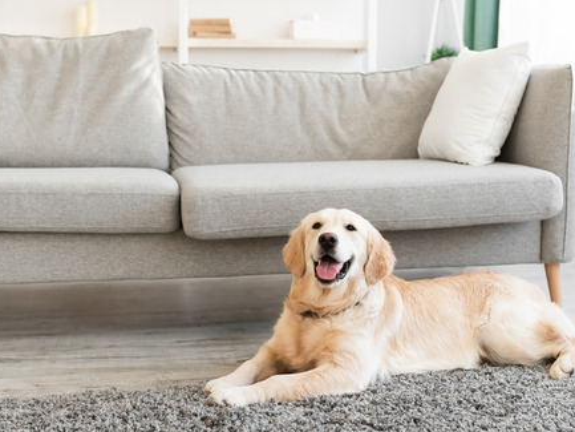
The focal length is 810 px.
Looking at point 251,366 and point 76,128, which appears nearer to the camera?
point 251,366

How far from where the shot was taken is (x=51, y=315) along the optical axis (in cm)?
260

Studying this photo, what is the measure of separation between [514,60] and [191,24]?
267 cm

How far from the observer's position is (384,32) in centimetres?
579

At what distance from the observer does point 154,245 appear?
7.52ft

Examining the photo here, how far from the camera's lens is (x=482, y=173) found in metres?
2.41

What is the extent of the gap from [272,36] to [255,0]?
26 cm

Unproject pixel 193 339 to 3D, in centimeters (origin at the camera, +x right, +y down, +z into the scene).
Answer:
(-27, 36, 234)

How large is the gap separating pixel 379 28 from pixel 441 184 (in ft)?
12.0

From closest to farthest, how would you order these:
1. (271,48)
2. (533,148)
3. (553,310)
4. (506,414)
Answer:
(506,414)
(553,310)
(533,148)
(271,48)

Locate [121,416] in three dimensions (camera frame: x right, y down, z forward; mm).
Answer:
(-342, 413, 1669)

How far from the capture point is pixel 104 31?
504cm

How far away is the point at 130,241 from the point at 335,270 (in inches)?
28.3

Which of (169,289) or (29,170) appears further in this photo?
(169,289)

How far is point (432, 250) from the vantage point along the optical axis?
2.48 meters

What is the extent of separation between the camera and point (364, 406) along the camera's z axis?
1.74m

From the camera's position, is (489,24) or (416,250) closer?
(416,250)

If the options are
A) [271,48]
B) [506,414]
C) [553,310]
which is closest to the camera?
[506,414]

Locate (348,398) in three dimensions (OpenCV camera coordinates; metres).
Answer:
(0.13, 0.40, 1.79)

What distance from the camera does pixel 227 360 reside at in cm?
214

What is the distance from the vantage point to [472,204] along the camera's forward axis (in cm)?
236

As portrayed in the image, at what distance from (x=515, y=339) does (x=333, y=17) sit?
12.3 ft

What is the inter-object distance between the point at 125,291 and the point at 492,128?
1419 mm
